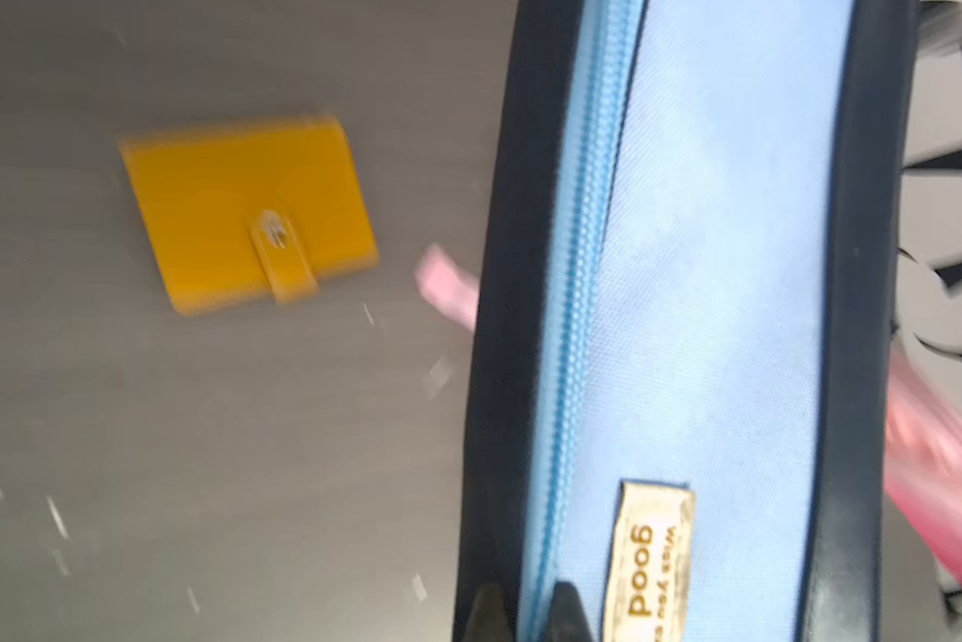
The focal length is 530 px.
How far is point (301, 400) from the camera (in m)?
0.292
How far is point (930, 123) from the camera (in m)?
0.731
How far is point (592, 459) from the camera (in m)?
0.118
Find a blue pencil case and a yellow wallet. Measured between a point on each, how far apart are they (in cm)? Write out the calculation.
Blue pencil case: at (713, 274), depth ≈ 13.4 cm
Yellow wallet: at (244, 214), depth ≈ 28.1 cm
Gap in the image plane ≈ 19.8 cm
Depth gap = 28.1 - 13.4 = 14.7 cm
Straight-line distance = √(gap in the image plane² + depth gap²) = √(19.8² + 14.7²) = 24.7 cm
